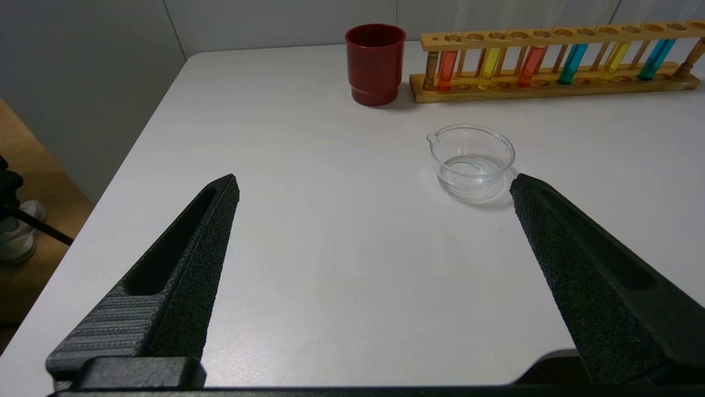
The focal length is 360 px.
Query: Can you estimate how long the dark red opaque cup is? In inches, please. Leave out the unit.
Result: 4.5
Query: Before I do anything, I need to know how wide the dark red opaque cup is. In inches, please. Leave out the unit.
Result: 2.9
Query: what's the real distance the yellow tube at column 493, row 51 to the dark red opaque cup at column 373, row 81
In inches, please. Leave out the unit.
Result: 6.5
